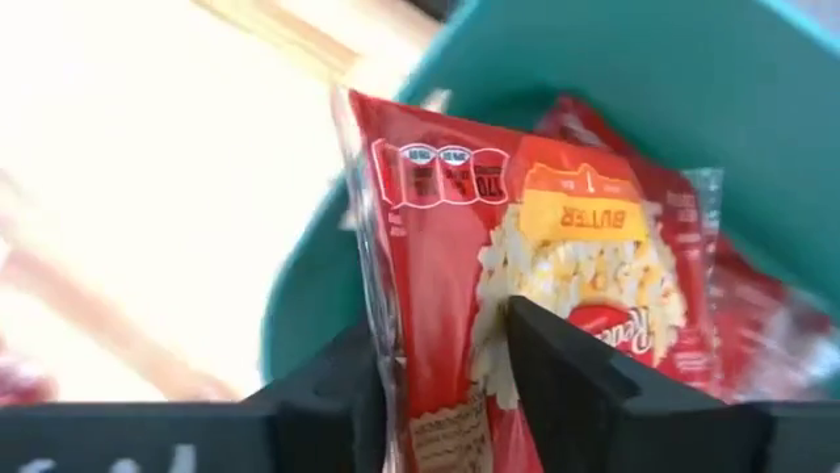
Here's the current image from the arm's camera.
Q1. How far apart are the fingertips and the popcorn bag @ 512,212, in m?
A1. 0.028 m

